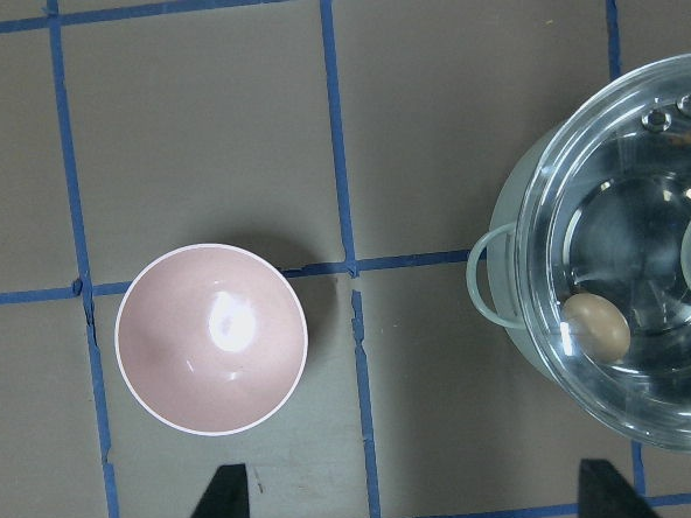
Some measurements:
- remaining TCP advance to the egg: 23.6 cm
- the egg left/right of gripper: right
